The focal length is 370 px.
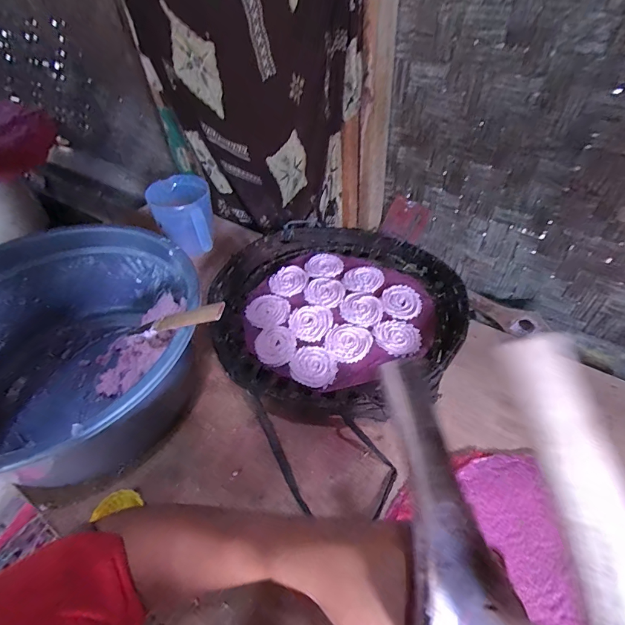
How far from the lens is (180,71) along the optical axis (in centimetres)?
74.0

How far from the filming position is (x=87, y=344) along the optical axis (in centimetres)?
68.2

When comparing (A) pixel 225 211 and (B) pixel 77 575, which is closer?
(B) pixel 77 575

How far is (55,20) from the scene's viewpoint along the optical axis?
3.614 ft

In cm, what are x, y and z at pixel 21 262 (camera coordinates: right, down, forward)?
(-48.4, -8.4, 61.7)

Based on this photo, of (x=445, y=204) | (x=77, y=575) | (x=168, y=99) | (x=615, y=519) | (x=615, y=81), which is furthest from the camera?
(x=168, y=99)

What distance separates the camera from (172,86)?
2.589ft

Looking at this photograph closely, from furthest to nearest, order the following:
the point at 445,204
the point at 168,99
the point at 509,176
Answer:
the point at 168,99 → the point at 445,204 → the point at 509,176

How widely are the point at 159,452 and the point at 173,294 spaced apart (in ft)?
0.868

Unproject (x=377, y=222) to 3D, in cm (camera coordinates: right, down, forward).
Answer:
(15.2, -21.0, 86.8)

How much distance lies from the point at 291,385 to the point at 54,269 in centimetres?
46.2

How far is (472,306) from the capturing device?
0.755 m

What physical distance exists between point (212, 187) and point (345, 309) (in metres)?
0.496

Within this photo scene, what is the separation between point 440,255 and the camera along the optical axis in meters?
0.848

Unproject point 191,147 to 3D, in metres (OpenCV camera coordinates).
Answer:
(-0.286, -0.391, 0.880)

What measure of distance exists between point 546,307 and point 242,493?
2.259ft

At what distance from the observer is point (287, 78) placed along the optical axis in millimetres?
645

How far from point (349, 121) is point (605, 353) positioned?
648 millimetres

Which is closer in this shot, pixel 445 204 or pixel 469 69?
pixel 469 69

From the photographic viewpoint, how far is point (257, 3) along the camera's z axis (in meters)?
0.582

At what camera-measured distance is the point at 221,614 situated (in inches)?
16.54

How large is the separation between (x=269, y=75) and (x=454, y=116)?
33.4 cm

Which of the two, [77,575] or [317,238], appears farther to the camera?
[317,238]
